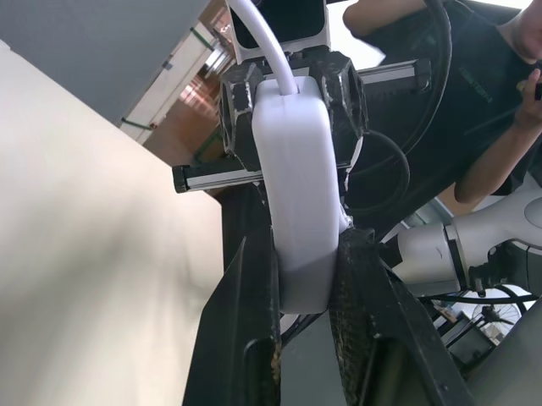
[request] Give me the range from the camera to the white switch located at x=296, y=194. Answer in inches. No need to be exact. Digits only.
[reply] 3
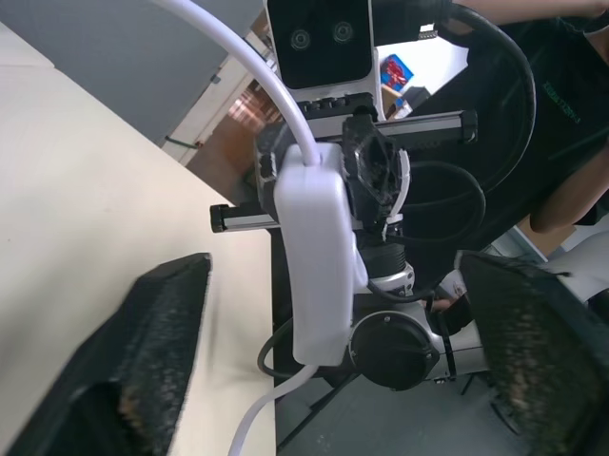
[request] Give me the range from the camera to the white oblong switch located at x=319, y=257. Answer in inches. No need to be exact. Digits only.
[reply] 3
